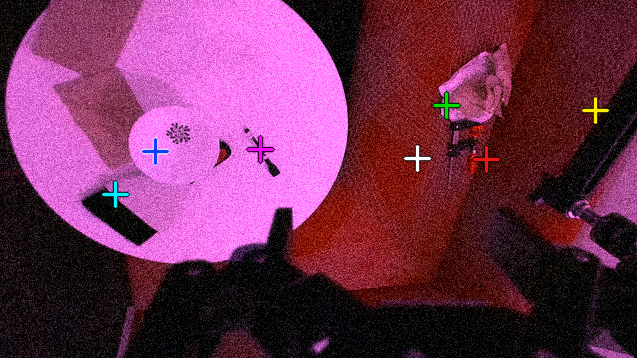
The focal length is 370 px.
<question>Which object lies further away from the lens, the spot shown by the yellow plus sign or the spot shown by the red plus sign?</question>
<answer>The spot shown by the red plus sign.</answer>
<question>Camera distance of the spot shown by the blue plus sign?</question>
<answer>That's 66.1 centimetres.</answer>
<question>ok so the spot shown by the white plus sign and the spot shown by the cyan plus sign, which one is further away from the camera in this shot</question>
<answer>The spot shown by the white plus sign is further.</answer>
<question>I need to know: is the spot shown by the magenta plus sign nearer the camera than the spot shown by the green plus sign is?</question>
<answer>yes</answer>
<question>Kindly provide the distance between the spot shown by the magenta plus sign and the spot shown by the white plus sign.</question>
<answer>My estimate is 65.2 centimetres.</answer>
